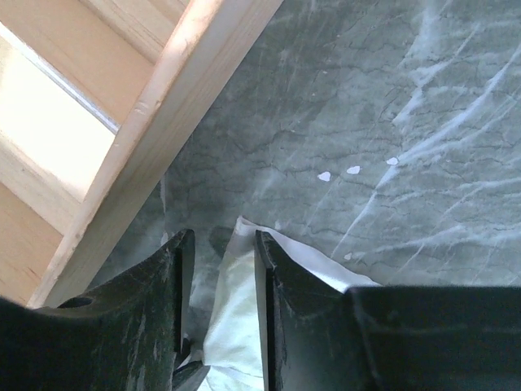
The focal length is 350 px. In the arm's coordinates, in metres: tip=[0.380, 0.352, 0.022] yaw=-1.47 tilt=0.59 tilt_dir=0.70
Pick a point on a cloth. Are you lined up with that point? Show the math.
Cloth: at (233, 337)
Going straight down, the gripper lands at: (231, 229)
Gap right in the image ≈ 0.003 m
Gap up in the image ≈ -0.056 m
Image right, in the arm's axes = (cos(yaw), sin(yaw)) = (cos(-1.47), sin(-1.47)) = (0.101, -0.995)
Image up, in the arm's axes = (-sin(yaw), cos(yaw)) = (0.995, 0.101)
Move = gap right * image right + gap up * image up = 0.003 * (0.101, -0.995) + (-0.056) * (0.995, 0.101) = (-0.055, -0.009) m
New position = tip + move = (0.380, 0.352) + (-0.055, -0.009) = (0.325, 0.343) m
Distance to move = sqrt((-0.055)^2 + (-0.009)^2) = 0.056 m
Lined up (within 0.02 m)? 0.056 >= 0.02, so no
